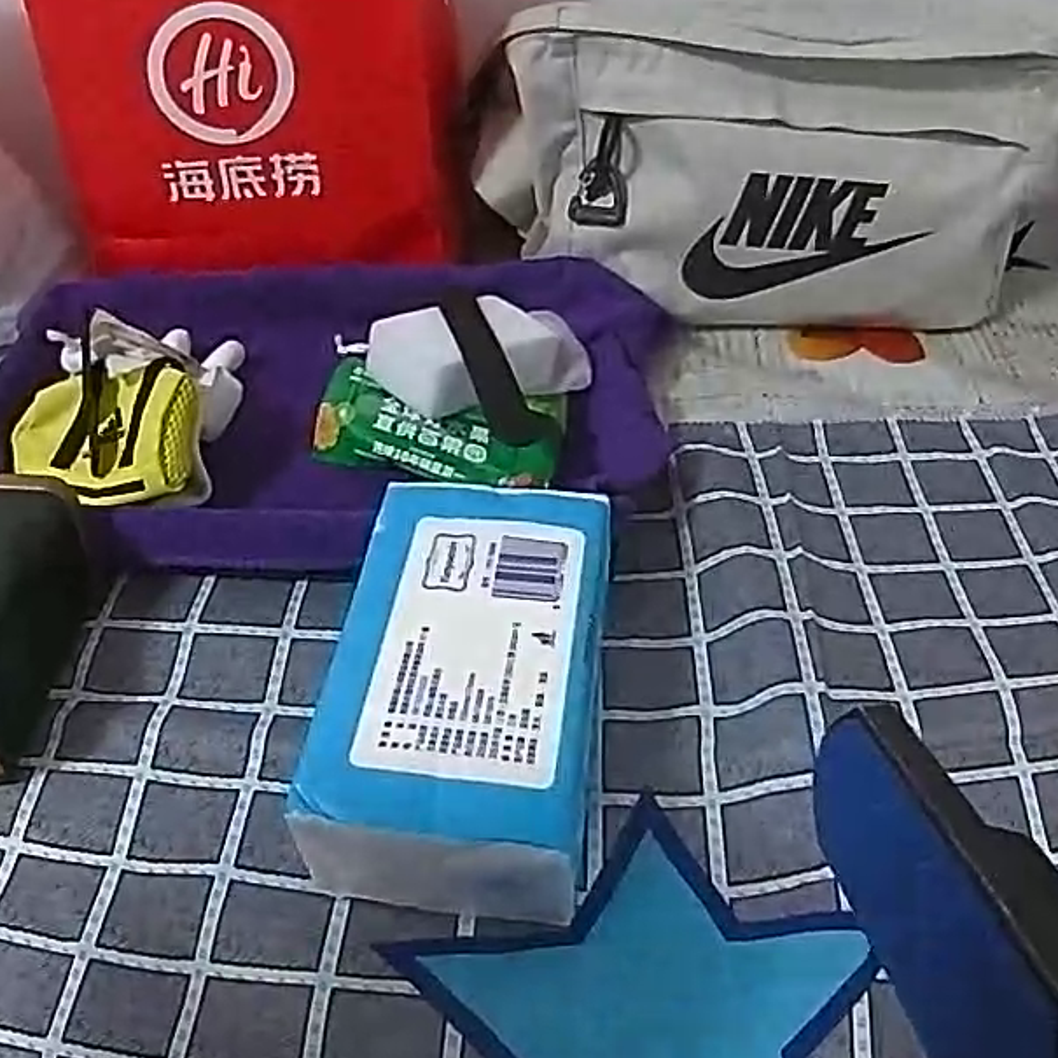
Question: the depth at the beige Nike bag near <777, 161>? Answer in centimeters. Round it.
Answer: 55 cm.

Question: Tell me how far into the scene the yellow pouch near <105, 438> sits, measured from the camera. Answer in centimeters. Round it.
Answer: 52 cm.

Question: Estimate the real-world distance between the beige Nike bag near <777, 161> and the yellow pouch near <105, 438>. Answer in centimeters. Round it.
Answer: 38 cm.

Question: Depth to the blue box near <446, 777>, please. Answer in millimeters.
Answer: 318 mm.

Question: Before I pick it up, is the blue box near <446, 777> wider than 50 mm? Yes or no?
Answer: Yes.

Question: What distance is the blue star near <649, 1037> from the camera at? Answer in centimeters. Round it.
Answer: 29 cm.

